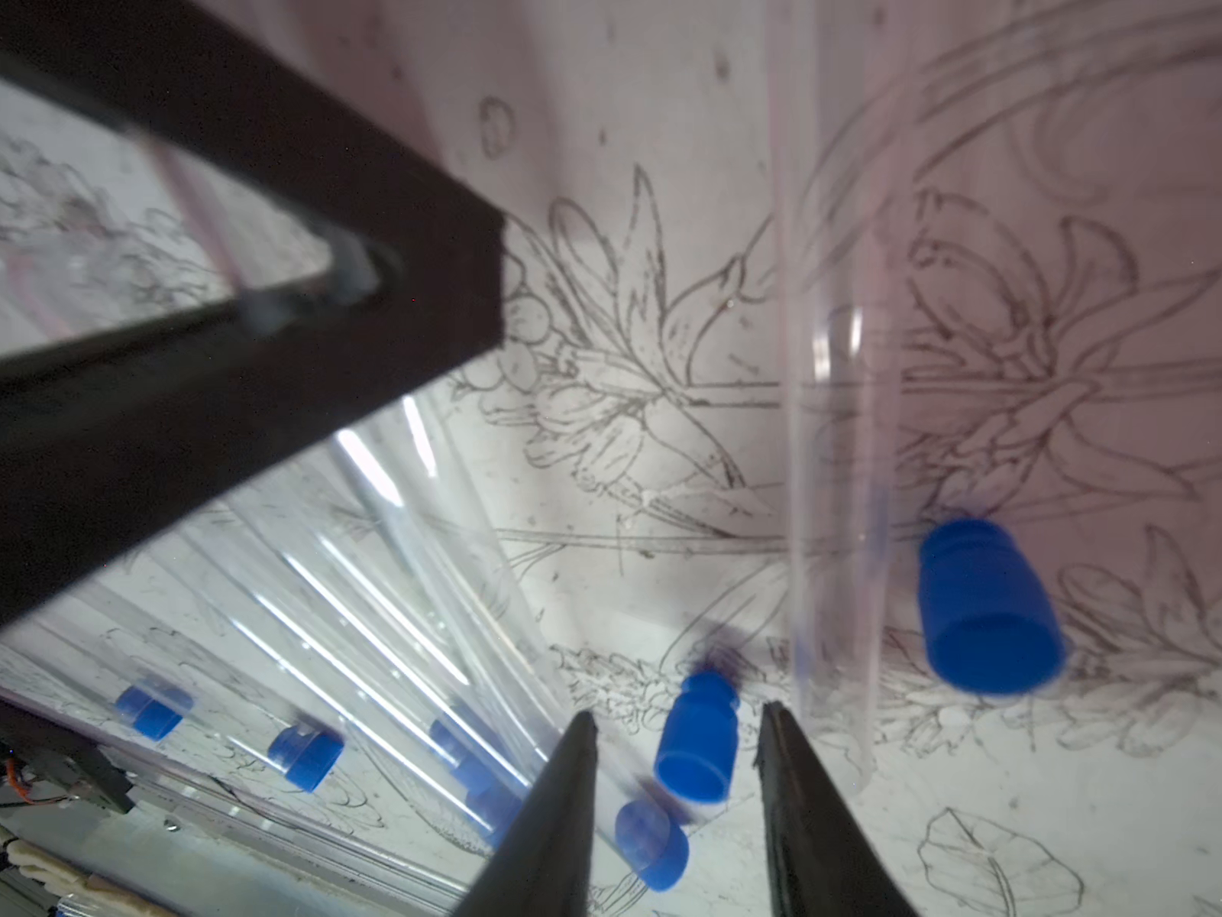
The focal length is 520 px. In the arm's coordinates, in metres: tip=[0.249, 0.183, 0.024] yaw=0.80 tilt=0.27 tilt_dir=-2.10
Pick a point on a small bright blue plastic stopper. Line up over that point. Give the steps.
Small bright blue plastic stopper: at (693, 738)
Going straight down, the gripper lands at: (685, 735)
Error right in the image ≈ 0.001 m
Error up in the image ≈ 0.000 m
Image right, in the arm's axes = (cos(yaw), sin(yaw)) = (cos(0.80), sin(0.80)) = (0.697, 0.717)
Image up, in the arm's axes = (-sin(yaw), cos(yaw)) = (-0.717, 0.697)
Move = error right × image right + error up × image up = 0.001 × (0.697, 0.717) + 0.000 × (-0.717, 0.697) = (0.001, 0.001) m
New position = tip + move = (0.249, 0.183) + (0.001, 0.001) = (0.250, 0.184) m
Length of the move = √(0.001² + 0.001²) = 0.001 m
Lined up before moving (within 0.02 m)? 0.001 < 0.02, so yes
